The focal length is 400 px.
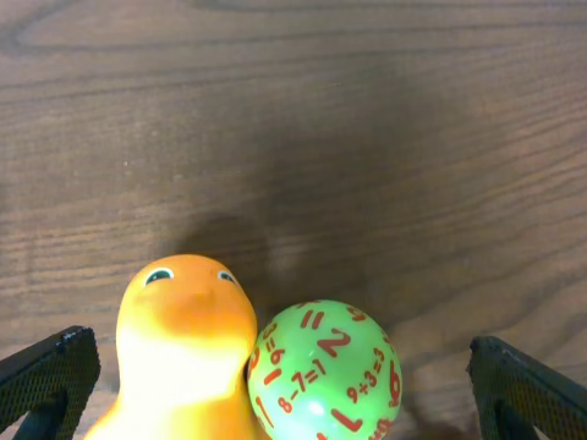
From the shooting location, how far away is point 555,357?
0.695 feet

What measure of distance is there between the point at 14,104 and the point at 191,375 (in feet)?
0.690

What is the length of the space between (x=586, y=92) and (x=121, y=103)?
29.0 centimetres

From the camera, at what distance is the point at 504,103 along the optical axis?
24.8 centimetres

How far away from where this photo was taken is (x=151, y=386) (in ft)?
0.499

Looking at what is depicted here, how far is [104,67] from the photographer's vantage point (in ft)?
0.816

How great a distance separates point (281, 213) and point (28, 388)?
167 mm

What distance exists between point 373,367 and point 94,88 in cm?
22.9

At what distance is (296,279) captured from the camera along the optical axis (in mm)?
219

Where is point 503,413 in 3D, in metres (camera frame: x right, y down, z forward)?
(0.045, 0.041, 0.086)

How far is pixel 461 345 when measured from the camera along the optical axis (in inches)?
8.36

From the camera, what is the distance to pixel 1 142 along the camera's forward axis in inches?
9.26

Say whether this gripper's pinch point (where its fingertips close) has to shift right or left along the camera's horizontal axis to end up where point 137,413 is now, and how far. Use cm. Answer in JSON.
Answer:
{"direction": "left", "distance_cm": 5.8}

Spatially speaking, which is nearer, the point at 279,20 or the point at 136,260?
the point at 136,260

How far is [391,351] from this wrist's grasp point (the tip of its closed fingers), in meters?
0.086

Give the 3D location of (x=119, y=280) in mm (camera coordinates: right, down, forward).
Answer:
(-97, 34, 217)

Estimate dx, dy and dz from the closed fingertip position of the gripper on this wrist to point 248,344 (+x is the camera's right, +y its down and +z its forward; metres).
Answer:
(-0.015, 0.017, 0.070)

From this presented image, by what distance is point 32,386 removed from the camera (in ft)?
0.234

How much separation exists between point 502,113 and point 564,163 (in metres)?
0.046

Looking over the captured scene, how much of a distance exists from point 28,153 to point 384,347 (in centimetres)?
23.0

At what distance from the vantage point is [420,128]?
0.797 feet

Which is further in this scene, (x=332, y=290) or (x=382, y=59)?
(x=382, y=59)

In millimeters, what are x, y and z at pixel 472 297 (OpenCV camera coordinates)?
(97, 42, 219)

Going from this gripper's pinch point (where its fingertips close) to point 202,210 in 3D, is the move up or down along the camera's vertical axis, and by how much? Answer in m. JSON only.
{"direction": "up", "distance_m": 0.040}

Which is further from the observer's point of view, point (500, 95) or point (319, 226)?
point (500, 95)
